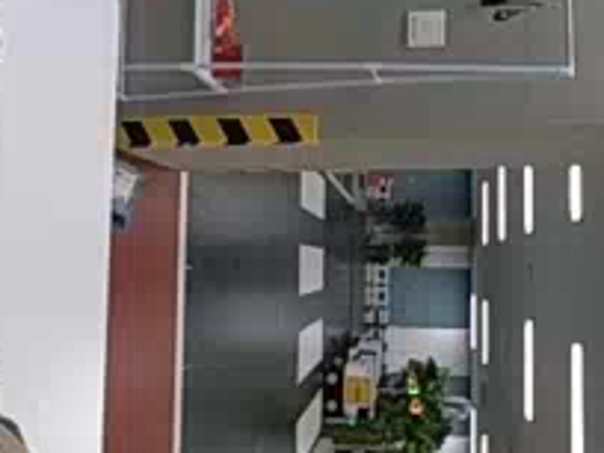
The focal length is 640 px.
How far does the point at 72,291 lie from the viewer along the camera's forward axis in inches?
22.89

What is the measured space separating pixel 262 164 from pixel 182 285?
2.960 ft

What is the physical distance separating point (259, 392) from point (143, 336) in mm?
2372

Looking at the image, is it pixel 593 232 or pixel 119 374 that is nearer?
pixel 119 374

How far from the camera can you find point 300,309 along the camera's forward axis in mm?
6957

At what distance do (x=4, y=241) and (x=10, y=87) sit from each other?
0.122m

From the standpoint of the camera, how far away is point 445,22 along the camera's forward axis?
2.186 m

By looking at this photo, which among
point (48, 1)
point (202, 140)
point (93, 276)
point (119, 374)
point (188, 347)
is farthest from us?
point (188, 347)

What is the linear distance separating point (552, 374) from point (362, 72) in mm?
6150

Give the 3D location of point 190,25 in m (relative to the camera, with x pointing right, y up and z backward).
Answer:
(-0.413, 0.745, -2.338)

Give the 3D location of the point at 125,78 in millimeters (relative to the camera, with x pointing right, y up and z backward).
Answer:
(-659, 552, -2341)

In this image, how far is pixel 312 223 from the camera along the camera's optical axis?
7.740 m

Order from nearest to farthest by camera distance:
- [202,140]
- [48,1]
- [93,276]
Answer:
[48,1] → [93,276] → [202,140]

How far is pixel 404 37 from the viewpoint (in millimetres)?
2211

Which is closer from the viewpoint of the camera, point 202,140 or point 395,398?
point 202,140

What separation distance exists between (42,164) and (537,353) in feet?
27.641

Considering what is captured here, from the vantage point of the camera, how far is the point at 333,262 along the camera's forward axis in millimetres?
9628

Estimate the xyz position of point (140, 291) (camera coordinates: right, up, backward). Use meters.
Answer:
(-0.723, -0.291, -2.822)

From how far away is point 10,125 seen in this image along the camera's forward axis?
1.600 ft

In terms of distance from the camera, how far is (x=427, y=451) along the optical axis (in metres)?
9.190

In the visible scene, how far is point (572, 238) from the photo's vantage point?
6570 mm

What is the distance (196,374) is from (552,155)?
2150 millimetres

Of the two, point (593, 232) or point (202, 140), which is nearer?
point (202, 140)
